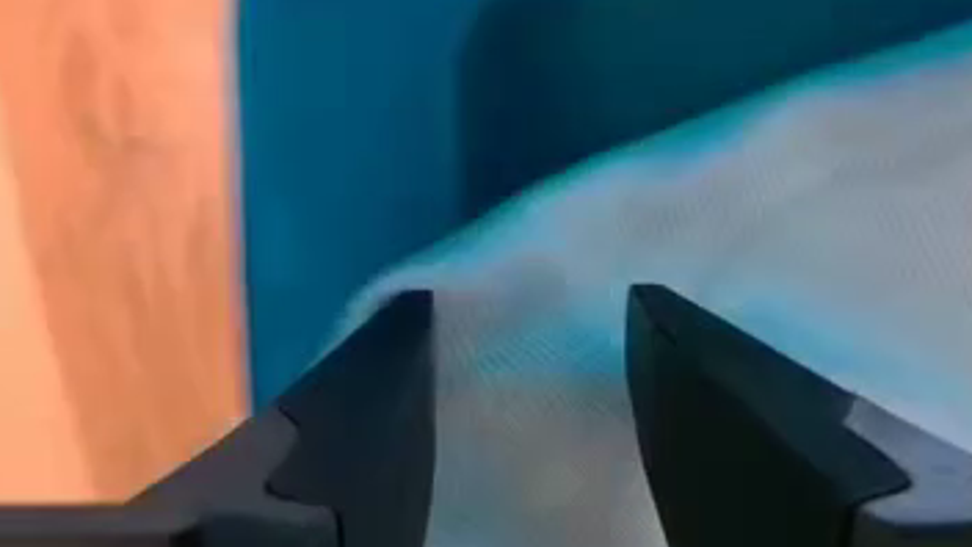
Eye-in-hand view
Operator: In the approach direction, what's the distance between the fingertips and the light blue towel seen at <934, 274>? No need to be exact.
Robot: 2 cm
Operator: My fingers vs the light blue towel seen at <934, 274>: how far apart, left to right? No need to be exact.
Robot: 6 cm right
